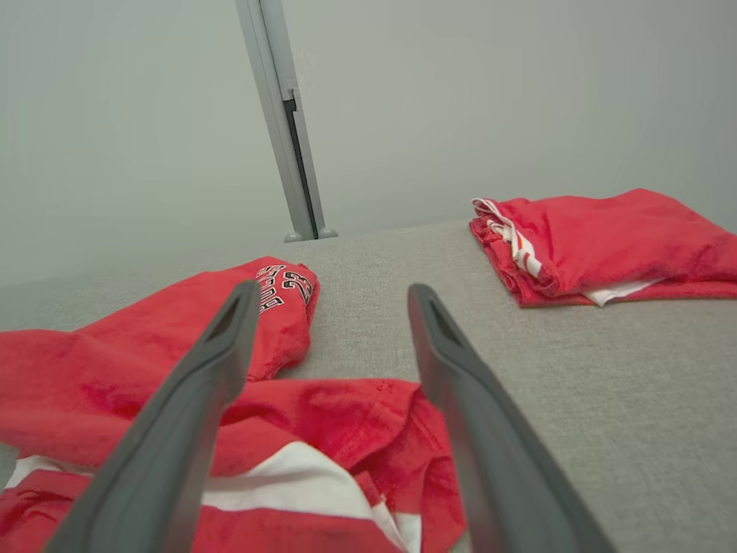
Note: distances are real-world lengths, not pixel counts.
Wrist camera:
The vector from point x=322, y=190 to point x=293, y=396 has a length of 57 cm.
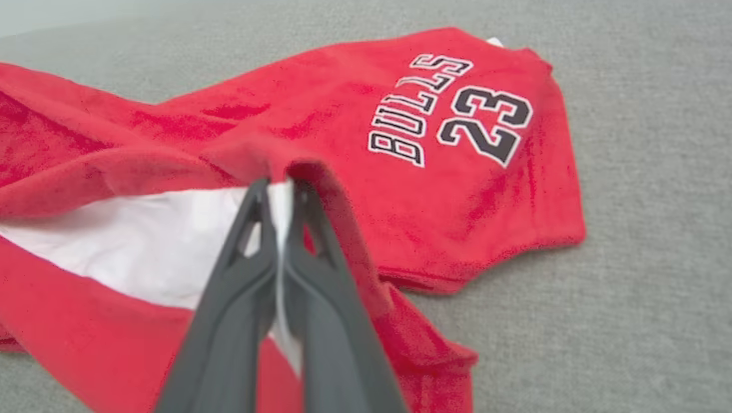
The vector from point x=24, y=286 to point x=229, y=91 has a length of 14 cm.
